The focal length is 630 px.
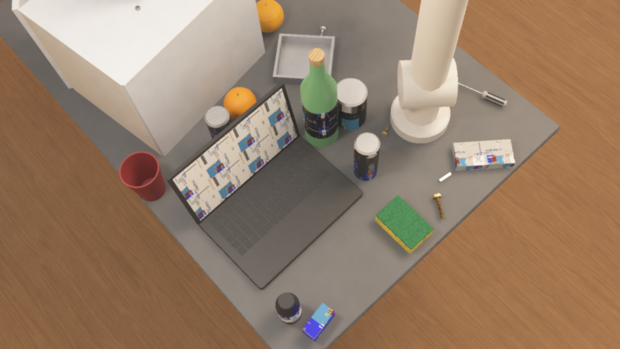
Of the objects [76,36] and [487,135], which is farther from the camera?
[487,135]

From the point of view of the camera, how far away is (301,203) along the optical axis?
136.7cm

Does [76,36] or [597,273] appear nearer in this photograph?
[76,36]

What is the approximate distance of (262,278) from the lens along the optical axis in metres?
1.301

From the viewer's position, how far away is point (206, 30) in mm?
1298

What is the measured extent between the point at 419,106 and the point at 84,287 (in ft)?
5.006

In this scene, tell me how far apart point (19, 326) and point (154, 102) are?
4.469 feet

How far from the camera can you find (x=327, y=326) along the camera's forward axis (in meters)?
1.265

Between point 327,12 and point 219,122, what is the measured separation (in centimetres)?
47.3

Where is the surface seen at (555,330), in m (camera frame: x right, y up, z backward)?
(0.830, -0.528, -2.135)

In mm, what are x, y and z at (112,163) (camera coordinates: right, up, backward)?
(-453, 26, -1446)

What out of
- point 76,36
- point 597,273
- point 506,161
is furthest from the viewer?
point 597,273

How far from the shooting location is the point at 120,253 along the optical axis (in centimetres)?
233.0

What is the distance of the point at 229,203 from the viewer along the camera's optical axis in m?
1.374

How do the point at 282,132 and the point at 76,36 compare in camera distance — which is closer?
the point at 76,36

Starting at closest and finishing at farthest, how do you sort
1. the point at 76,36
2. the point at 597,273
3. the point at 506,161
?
the point at 76,36
the point at 506,161
the point at 597,273

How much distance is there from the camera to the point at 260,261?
1317 mm

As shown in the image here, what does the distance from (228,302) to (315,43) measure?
1072mm

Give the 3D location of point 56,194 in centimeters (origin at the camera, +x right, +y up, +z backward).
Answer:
(-98.2, -7.9, -244.4)

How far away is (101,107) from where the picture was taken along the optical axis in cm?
148.5

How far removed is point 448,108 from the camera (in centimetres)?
142.5

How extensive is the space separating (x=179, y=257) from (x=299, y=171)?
1066mm

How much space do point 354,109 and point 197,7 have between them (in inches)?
15.32
